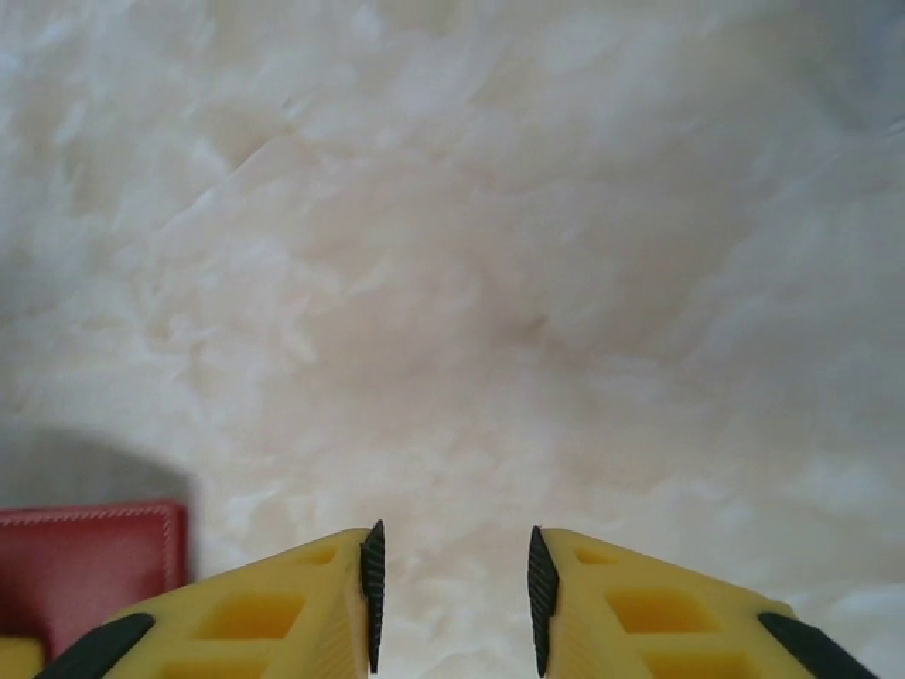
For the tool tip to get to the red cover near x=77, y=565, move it 0.143 metres left, 0.093 metres down and 0.083 metres forward.
